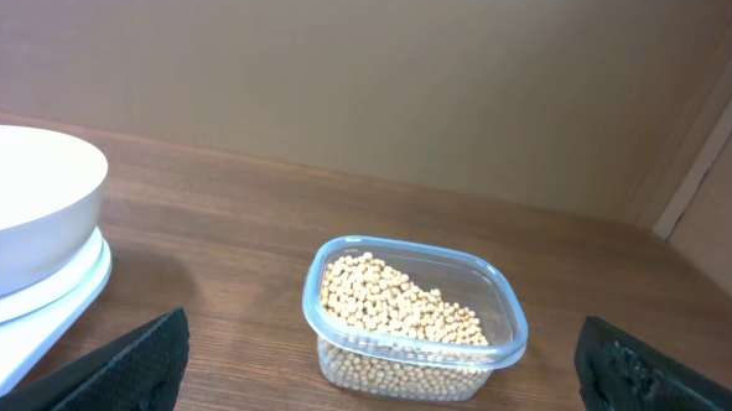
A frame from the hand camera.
The gripper, to aim squarely at the container at (378, 363), must move in the image down.
The bowl at (47, 164) lies roughly 370 mm from the fingertips.
The sideways correction needed to align the end effector with the scale at (34, 312) is 234 mm to the left.
I need to move sideways to line up with the container at (378, 363), and the move is 4 mm to the left.
Ignoring sideways offset, the scale at (34, 312) is ahead of the fingertips along the gripper's pointing direction by 133 mm.
